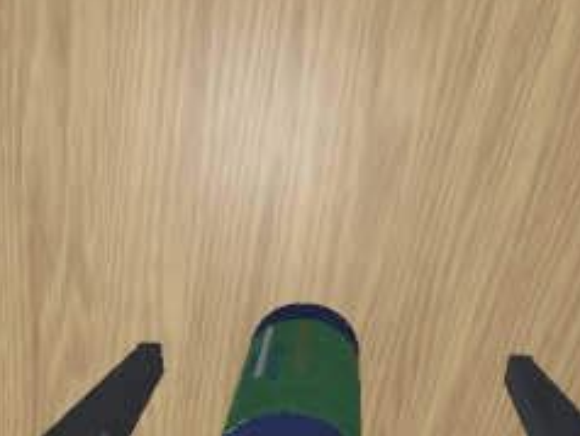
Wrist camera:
<question>Pick the farther one: the point at <254, 412> or the point at <576, 181>. Format: JSON</question>
<answer>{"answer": "point at <576, 181>"}</answer>
<question>What's the depth of the point at <349, 434> in this frame? (in cm) Round it. Format: JSON</question>
<answer>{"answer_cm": 17}</answer>
<question>Distance of the point at <98, 125> from the lens? (in cm) Round it. Format: JSON</question>
<answer>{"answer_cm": 23}</answer>
<question>What's the as-the-crow-flies distance from the point at <349, 434> to the point at <98, 125>? (in cm) Round it. Format: JSON</question>
<answer>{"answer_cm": 15}</answer>
